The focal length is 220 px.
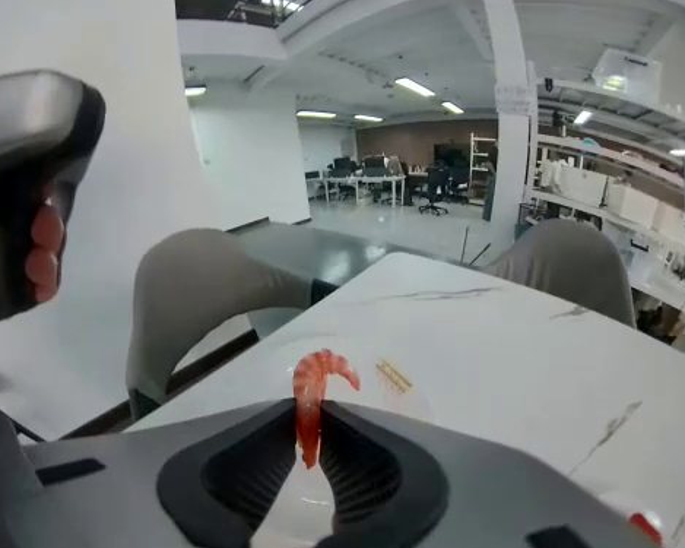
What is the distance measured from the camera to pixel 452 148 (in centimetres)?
570.6

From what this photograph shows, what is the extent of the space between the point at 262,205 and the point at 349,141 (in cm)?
401.3

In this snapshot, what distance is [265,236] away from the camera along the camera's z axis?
329.9 centimetres

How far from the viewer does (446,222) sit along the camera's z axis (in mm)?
4353

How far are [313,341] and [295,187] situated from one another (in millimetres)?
4639

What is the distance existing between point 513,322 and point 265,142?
448.2 centimetres

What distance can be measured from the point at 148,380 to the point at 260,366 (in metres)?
0.341

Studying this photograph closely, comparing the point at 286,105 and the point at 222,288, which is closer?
the point at 222,288

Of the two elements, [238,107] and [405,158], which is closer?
[238,107]

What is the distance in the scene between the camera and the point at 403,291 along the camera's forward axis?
0.907 feet

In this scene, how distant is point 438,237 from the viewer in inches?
142.23

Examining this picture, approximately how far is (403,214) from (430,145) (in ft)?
9.329

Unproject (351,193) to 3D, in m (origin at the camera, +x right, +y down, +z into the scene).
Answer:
(0.301, -2.508, 6.744)

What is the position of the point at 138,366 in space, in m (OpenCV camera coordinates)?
(-0.394, 0.173, 0.294)

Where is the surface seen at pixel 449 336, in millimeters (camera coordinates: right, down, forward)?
(106, 60, 204)

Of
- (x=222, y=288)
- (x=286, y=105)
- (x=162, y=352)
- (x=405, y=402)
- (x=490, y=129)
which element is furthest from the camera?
(x=490, y=129)

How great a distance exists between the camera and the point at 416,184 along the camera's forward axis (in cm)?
623.8

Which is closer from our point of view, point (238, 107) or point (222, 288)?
point (222, 288)

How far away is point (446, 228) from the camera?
4001mm

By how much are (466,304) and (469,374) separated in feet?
0.333

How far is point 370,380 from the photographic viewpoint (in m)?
0.166

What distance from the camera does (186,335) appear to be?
0.421m

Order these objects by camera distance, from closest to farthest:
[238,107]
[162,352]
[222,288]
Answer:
[162,352], [222,288], [238,107]
